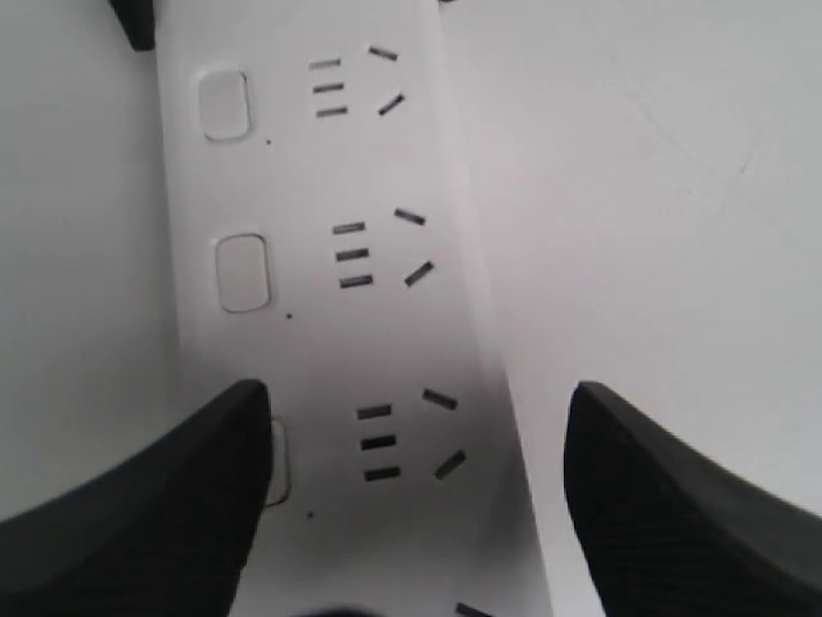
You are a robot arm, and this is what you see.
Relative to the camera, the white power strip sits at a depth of 15 centimetres.
